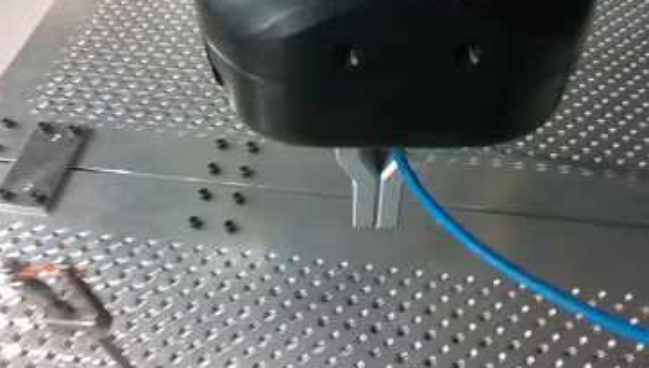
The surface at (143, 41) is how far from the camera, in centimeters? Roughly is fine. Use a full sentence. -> The z-distance from the camera to the surface at (143, 41) is 61 cm.
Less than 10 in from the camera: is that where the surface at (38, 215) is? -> No.
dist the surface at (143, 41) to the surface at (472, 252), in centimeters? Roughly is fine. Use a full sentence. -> Taking depth into account, the surface at (143, 41) and the surface at (472, 252) are 42 cm apart.
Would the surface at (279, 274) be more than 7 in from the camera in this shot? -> Yes.
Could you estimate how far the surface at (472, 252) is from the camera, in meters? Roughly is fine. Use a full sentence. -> Seen from the camera, the surface at (472, 252) lies at a depth of 0.44 m.
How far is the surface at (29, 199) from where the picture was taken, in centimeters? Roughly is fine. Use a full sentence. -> Looking through the camera, the surface at (29, 199) is about 47 cm away.
